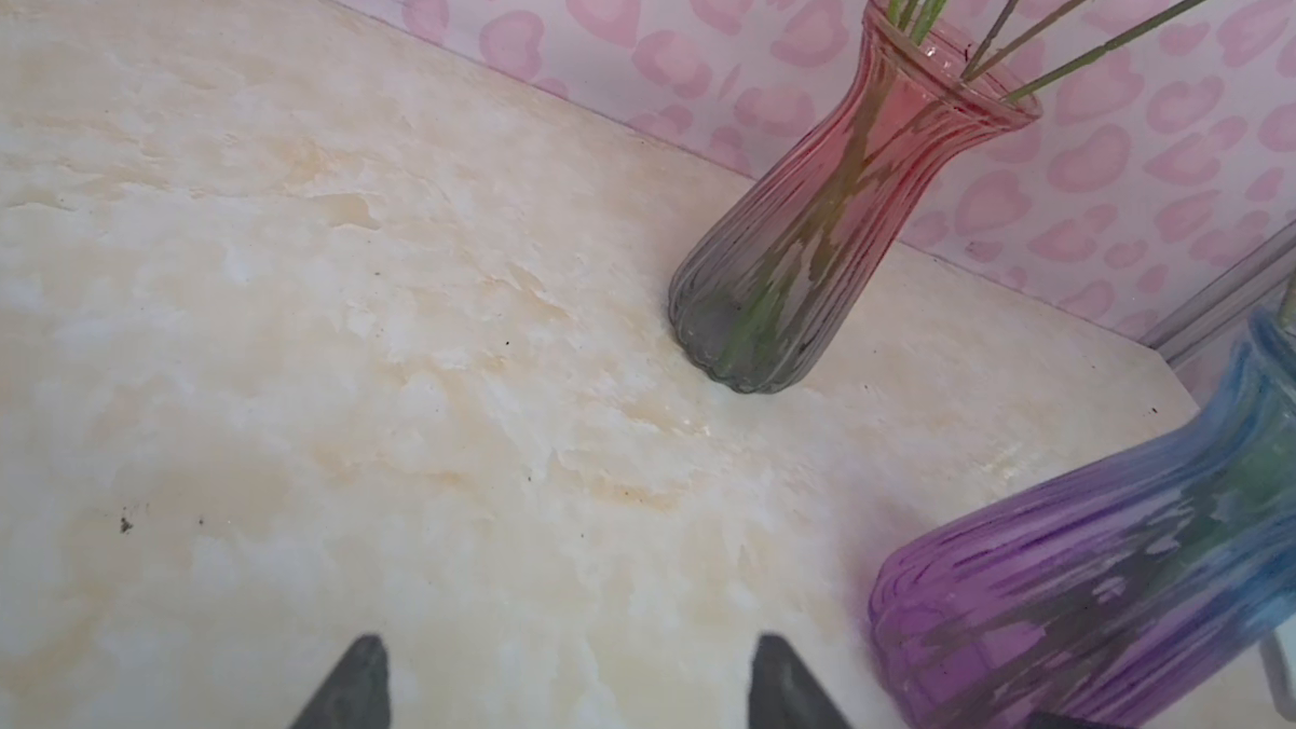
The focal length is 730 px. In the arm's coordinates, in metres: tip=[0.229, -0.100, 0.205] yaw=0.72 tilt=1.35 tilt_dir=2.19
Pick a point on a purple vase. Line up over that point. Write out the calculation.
Purple vase: at (1082, 597)
Spot straight below the gripper: below the picture
Error right in the picture: about 0.273 m
Error up in the picture: about 0.101 m
Picture right, in the arm's axes = (cos(yaw), sin(yaw)) = (cos(0.72), sin(0.72)) = (0.752, 0.659)
Picture up, in the arm's axes = (-sin(yaw), cos(yaw)) = (-0.659, 0.752)
Move = error right * picture right + error up * picture up = 0.273 * (0.752, 0.659) + 0.101 * (-0.659, 0.752) = (0.139, 0.256) m
Goal = tip + move = (0.229, -0.100) + (0.139, 0.256) = (0.368, 0.156) m
Distance to move = sqrt(0.139^2 + 0.256^2) = 0.291 m
Lined up already (within 0.02 m)? 0.291 >= 0.02, so no
